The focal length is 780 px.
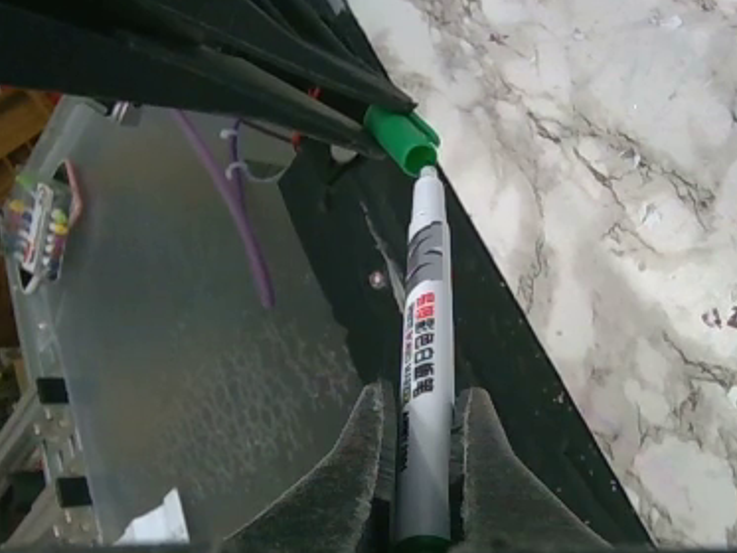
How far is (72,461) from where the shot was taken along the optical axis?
0.81 meters

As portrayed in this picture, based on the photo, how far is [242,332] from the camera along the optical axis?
0.61 m

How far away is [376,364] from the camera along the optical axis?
0.49m

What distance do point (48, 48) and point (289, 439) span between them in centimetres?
39.0

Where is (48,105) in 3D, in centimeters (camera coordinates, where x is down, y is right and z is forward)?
(-44.8, -83.3, 216.9)

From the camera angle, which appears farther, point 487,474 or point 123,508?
point 123,508

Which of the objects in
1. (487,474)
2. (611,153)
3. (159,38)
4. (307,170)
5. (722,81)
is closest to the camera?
(487,474)

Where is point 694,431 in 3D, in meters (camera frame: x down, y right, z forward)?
(0.071, 0.148, 0.335)

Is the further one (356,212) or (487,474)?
(356,212)

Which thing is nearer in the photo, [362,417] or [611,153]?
[362,417]

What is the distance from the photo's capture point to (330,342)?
0.53 meters

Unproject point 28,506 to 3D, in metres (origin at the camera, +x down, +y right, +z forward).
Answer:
(0.244, -0.356, 0.860)

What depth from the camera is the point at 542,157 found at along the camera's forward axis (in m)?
0.42

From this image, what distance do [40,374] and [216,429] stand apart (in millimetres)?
356

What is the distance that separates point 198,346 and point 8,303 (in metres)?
2.11

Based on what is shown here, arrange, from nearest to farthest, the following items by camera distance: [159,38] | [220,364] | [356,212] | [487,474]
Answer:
[487,474], [159,38], [356,212], [220,364]

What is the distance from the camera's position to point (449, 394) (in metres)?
0.14

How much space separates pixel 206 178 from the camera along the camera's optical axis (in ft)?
2.22

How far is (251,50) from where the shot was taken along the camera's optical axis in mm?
222

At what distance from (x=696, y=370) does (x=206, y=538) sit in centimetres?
42.3

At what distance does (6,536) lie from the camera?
901 millimetres

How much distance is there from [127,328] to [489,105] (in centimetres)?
44.7
